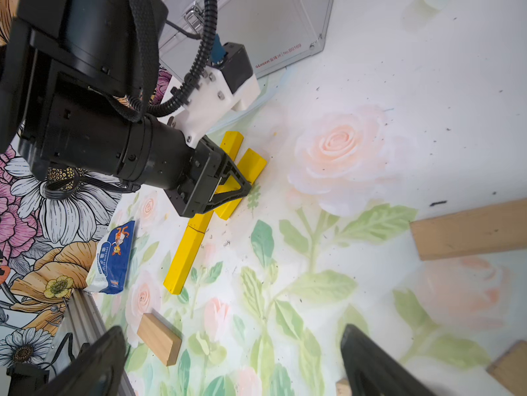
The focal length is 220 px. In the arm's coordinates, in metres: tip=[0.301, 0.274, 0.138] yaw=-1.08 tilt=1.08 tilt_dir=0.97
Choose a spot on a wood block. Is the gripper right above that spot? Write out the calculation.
Wood block: at (462, 235)
Spot straight below the gripper: (336, 327)
Gap right in the picture ≈ 0.094 m
Gap up in the picture ≈ 0.053 m
Picture right, in the arm's axes = (cos(yaw), sin(yaw)) = (cos(-1.08), sin(-1.08)) = (0.471, -0.882)
Picture up, in the arm's axes = (-sin(yaw), cos(yaw)) = (0.882, 0.471)
Move = gap right × picture right + gap up × picture up = 0.094 × (0.471, -0.882) + 0.053 × (0.882, 0.471) = (0.091, -0.058) m
Goal = tip + move = (0.301, 0.274) + (0.091, -0.058) = (0.392, 0.216) m
Length of the move = √(0.091² + (-0.058)²) = 0.108 m
Lined up (within 0.02 m)? 0.108 ≥ 0.02, so no
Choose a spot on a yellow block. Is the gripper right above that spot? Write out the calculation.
Yellow block: at (192, 237)
Spot straight below the gripper: (336, 327)
Gap right in the picture ≈ -0.177 m
Gap up in the picture ≈ 0.105 m
Picture right, in the arm's axes = (cos(yaw), sin(yaw)) = (cos(-1.08), sin(-1.08)) = (0.471, -0.882)
Picture up, in the arm's axes = (-sin(yaw), cos(yaw)) = (0.882, 0.471)
Move = gap right × picture right + gap up × picture up = -0.177 × (0.471, -0.882) + 0.105 × (0.882, 0.471) = (0.009, 0.206) m
Goal = tip + move = (0.301, 0.274) + (0.009, 0.206) = (0.310, 0.480) m
Length of the move = √(0.009² + 0.206²) = 0.206 m
Lined up (within 0.02 m)? 0.206 ≥ 0.02, so no
